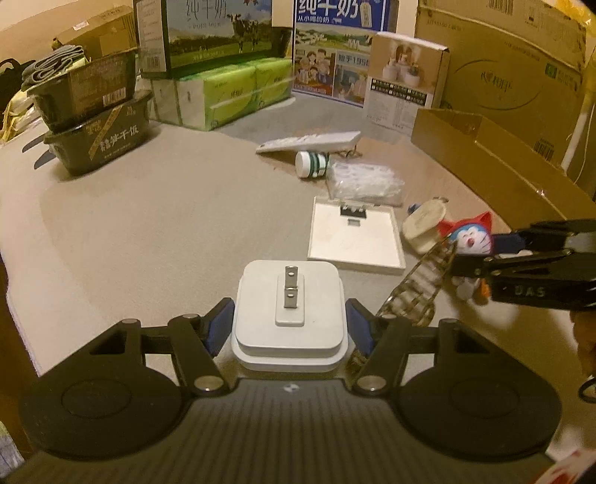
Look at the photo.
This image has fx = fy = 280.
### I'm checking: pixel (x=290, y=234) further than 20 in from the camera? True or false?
false

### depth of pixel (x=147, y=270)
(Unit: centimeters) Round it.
22 cm

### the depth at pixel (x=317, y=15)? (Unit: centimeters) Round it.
47 cm

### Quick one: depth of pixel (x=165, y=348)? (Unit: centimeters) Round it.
8 cm

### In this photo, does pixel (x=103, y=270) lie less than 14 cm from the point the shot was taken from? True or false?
false

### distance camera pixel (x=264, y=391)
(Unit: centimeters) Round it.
6 cm

